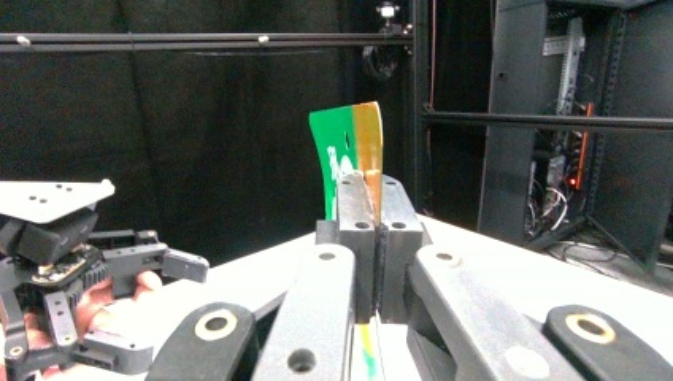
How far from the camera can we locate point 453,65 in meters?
1.357

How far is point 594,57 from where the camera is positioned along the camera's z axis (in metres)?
1.580

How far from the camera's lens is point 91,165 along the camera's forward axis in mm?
984

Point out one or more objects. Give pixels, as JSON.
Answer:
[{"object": "packet", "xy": [349, 138]}]

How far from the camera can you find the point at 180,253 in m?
0.304

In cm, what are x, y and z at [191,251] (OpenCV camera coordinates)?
(-49.7, 21.1, 118.3)

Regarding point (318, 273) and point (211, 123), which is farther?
point (211, 123)

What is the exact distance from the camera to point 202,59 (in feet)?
3.547

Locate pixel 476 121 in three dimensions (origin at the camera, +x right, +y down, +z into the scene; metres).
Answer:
(0.500, -0.244, 1.220)

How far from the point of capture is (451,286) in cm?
6.3

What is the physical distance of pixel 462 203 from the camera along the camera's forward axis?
5.046 ft

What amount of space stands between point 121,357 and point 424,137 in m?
1.424

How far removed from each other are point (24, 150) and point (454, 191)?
4.907ft

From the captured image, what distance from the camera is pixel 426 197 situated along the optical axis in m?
1.589

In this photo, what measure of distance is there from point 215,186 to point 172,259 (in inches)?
36.95

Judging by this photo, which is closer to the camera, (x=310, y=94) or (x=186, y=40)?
(x=186, y=40)

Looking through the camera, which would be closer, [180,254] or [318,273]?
[318,273]

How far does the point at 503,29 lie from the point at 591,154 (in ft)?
2.672
